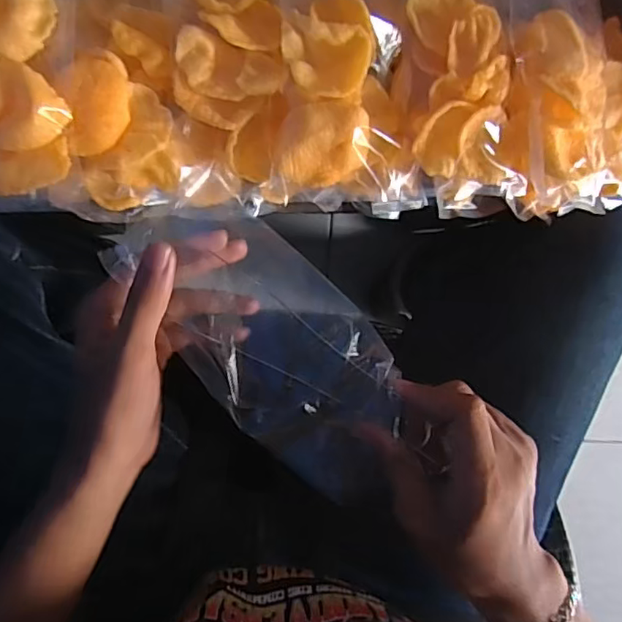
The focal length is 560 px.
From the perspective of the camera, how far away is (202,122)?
1.157ft

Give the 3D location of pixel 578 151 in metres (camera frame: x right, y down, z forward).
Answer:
(0.187, -0.112, 0.388)

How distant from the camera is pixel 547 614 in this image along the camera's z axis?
0.319 metres

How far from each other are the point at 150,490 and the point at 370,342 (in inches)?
8.57

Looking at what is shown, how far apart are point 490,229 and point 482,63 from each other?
31.4 centimetres

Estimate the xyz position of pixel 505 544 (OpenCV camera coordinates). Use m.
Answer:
(0.102, 0.122, 0.302)

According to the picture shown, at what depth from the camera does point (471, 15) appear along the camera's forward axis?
1.164 feet

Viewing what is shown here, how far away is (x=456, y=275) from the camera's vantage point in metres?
0.695

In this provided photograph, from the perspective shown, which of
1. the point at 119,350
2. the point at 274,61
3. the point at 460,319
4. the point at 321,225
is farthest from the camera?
the point at 321,225

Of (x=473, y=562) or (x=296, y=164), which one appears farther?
(x=296, y=164)

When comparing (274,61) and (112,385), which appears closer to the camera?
(112,385)

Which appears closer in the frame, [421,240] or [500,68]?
[500,68]

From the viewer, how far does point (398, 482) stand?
1.028 ft

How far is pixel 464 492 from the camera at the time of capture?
28.6cm

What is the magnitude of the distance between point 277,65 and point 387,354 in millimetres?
195

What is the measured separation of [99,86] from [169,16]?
6.3 cm

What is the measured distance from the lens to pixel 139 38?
0.342 meters

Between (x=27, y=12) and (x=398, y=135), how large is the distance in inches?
9.43

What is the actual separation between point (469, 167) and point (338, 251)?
50.2cm

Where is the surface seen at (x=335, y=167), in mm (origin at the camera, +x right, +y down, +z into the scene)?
(16, -95, 365)

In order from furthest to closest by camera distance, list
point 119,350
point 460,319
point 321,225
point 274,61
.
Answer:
point 321,225, point 460,319, point 274,61, point 119,350

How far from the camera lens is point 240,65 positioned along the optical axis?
0.351m

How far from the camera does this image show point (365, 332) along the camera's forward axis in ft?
1.060
